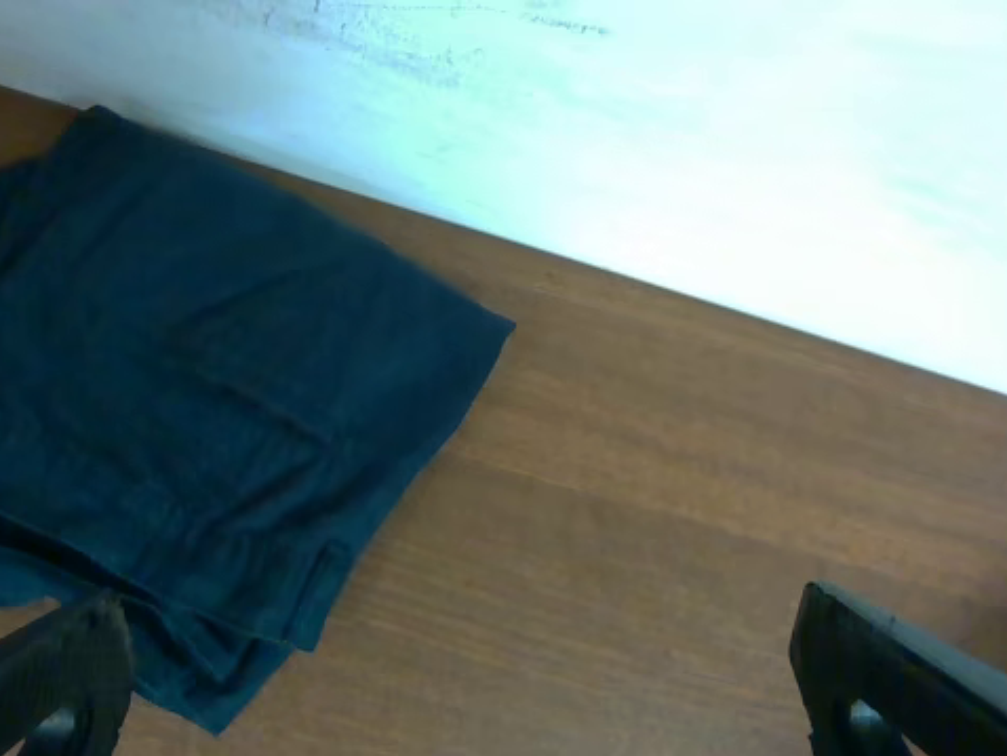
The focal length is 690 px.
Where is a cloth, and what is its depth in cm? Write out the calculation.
Pixel: (140, 407)
Edge pixels: (24, 603), (258, 180)
Size in the image = √((258 - 24)² + (603 - 180)²) = 483 px
Real size ≈ 24.7 cm
Depth = focal length × real size / size in the image = 690 × 24.7 / 483 = 35.3 cm
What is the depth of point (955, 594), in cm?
42.0
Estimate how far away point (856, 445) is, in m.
0.443
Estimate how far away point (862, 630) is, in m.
0.080
